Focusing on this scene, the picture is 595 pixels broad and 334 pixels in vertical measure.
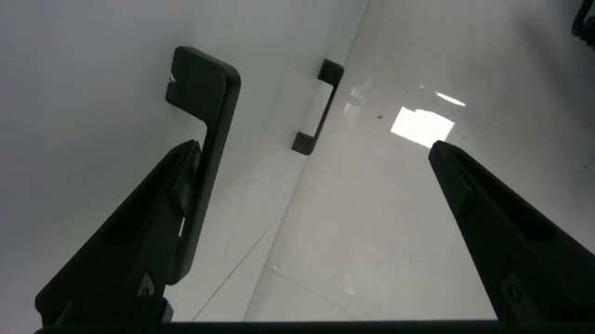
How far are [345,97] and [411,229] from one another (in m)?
0.25

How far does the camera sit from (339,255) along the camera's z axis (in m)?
0.57

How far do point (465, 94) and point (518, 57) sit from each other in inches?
2.94

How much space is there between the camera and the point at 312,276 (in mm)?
599

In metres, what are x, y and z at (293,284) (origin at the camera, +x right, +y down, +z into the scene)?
(-0.008, 0.229, 0.620)

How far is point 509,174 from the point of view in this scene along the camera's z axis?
456 mm

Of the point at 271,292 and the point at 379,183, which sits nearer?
the point at 379,183

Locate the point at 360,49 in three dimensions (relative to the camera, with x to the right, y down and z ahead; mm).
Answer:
(94, -183, 450)

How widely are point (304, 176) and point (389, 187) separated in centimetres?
14.4

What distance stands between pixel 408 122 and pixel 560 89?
0.20 metres

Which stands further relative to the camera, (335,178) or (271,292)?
(271,292)

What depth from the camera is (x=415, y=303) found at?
0.57 metres

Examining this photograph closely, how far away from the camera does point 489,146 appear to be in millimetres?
448

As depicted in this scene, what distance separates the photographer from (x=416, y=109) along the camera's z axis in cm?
45.6

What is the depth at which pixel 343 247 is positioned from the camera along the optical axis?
563 mm

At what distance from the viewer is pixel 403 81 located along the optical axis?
1.470 feet

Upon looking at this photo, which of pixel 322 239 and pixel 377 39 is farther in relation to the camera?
pixel 322 239

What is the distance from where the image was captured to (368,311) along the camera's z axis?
0.60m

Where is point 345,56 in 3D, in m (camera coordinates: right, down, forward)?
(0.072, -0.175, 0.454)

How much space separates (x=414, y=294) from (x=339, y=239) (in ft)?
0.57

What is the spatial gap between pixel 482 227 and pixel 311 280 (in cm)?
53.8
